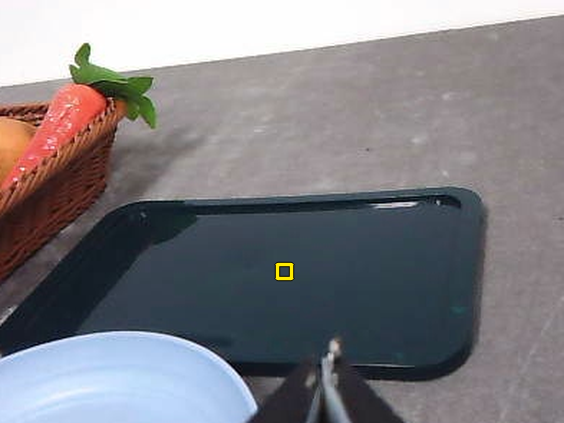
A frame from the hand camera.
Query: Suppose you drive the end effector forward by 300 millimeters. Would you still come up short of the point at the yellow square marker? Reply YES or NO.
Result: NO
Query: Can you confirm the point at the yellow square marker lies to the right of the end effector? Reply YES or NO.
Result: NO
